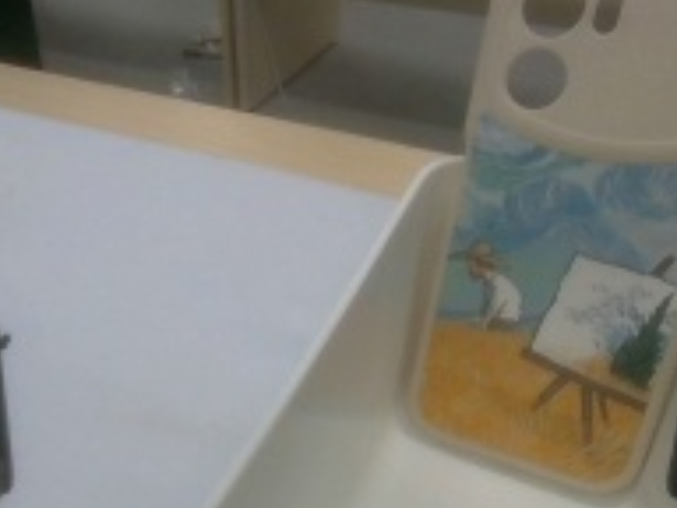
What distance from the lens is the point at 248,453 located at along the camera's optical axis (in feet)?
0.54

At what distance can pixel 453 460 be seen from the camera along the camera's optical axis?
28.0 cm

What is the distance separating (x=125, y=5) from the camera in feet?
8.51

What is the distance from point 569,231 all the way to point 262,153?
29.4cm

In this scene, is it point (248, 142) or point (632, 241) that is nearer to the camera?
point (632, 241)

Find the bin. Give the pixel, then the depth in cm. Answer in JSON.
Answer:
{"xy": [297, 463], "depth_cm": 19.7}

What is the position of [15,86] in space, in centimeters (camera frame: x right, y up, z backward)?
(-25.3, 13.1, -58.6)

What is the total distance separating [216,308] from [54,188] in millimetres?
150

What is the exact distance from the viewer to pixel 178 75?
212.5cm

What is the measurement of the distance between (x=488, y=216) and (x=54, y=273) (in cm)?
22.0

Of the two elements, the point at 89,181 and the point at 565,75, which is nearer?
the point at 565,75

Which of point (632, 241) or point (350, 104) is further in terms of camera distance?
point (350, 104)

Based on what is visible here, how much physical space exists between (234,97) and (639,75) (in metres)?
1.78

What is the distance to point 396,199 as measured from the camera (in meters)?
0.47

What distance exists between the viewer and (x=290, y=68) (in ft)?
6.90

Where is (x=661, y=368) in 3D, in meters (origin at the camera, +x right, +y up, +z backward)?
(0.100, -0.036, -0.247)

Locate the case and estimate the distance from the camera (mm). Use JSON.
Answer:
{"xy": [587, 213], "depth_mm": 247}

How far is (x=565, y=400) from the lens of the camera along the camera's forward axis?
260 millimetres

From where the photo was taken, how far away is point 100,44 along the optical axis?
232.6 cm
